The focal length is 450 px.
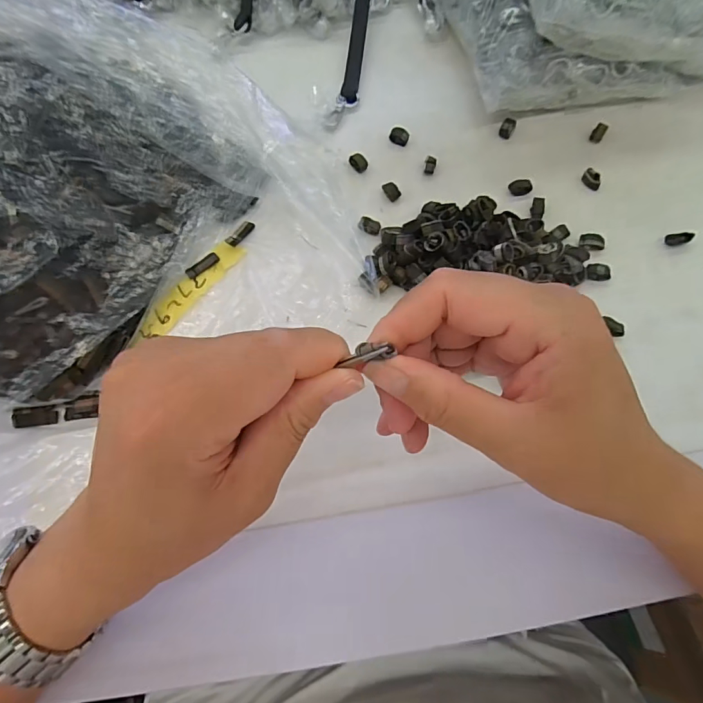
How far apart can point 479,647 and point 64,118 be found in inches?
20.41

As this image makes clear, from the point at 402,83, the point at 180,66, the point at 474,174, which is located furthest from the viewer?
the point at 402,83

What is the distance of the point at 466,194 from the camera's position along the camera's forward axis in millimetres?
388

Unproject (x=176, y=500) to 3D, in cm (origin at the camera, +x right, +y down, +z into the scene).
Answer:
(-6.2, 5.3, 16.0)

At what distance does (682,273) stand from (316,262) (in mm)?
287

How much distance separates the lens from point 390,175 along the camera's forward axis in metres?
0.40

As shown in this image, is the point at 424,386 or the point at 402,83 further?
the point at 402,83

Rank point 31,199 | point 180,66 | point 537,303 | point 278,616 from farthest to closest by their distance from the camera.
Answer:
1. point 180,66
2. point 31,199
3. point 278,616
4. point 537,303

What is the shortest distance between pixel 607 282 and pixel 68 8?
0.43 meters

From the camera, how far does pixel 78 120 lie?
312 mm

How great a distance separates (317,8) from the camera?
0.47 m

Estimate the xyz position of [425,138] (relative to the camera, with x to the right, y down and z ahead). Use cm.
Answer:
(6.8, -19.6, 41.3)

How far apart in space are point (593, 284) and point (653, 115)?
0.19m

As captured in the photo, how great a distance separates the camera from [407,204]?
388 mm

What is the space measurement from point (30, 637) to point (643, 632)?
38.05 inches

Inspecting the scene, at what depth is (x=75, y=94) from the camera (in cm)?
31.3

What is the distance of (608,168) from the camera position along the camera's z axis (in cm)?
39.3

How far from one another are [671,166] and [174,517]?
0.47m

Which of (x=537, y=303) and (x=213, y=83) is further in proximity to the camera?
(x=213, y=83)

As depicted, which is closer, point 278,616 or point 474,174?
point 278,616

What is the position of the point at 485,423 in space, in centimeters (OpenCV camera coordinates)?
(5.2, 2.8, 17.4)

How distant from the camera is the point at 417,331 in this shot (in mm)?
182

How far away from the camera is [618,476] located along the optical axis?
0.17 metres
